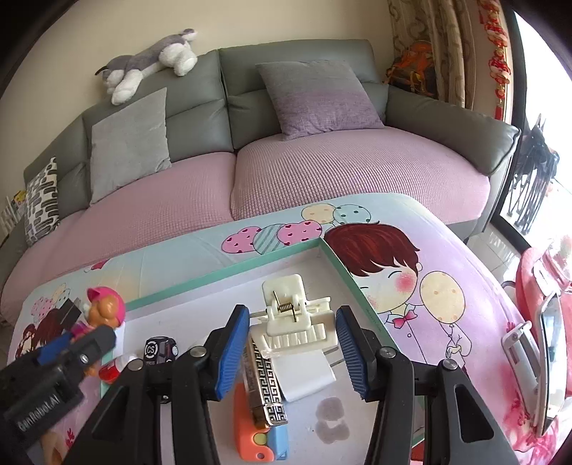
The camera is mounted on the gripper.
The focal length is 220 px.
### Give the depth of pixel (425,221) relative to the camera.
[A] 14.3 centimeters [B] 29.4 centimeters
B

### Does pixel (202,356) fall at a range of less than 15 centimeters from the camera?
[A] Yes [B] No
A

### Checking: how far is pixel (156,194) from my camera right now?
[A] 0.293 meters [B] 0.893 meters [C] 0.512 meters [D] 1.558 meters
C

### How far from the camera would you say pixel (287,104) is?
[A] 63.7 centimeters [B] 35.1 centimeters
A

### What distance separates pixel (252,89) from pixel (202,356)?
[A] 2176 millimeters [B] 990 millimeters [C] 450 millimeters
B

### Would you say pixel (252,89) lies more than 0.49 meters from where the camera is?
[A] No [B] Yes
B

